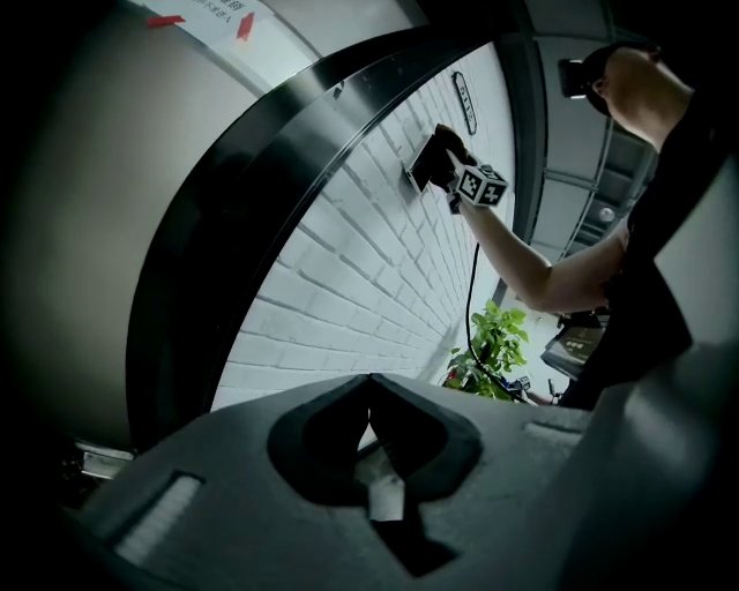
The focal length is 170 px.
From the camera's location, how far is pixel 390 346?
2.074 feet

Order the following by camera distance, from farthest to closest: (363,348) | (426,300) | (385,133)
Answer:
(426,300) → (363,348) → (385,133)

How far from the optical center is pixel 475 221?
0.34 m

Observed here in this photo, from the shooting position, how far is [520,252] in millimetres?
285

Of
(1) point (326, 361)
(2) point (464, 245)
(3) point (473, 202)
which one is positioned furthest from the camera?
(2) point (464, 245)

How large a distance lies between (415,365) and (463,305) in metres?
0.68

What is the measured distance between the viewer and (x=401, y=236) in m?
0.43

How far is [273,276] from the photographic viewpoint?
0.823 feet

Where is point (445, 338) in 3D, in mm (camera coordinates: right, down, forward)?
(570, 334, 1236)

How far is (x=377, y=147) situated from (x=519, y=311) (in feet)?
4.97

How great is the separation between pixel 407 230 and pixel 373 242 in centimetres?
12.3

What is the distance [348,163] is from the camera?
25.8cm

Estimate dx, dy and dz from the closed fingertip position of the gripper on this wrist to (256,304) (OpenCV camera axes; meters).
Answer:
(-0.185, -0.039, 0.136)

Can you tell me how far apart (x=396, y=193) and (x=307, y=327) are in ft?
1.15

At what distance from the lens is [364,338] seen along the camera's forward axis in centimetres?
48.9

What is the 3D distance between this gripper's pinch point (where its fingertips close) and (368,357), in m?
0.46

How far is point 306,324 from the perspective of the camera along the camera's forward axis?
33.1cm

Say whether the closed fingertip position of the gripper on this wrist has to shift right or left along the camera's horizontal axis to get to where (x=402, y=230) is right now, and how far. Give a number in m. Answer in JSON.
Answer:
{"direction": "right", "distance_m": 0.075}

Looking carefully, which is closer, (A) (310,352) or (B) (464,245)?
(A) (310,352)

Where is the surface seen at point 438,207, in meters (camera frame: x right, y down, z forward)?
(0.220, -0.282, 0.506)

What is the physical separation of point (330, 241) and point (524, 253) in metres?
0.39

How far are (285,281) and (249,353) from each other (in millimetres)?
146

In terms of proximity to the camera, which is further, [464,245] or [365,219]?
[464,245]

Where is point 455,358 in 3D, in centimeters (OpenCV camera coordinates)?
(59.1, 44.0, 109.2)

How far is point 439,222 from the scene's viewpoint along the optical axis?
0.55 m

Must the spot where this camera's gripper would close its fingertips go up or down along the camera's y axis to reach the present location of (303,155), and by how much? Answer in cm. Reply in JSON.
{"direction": "up", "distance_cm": 22.6}

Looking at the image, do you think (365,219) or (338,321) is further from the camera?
(338,321)
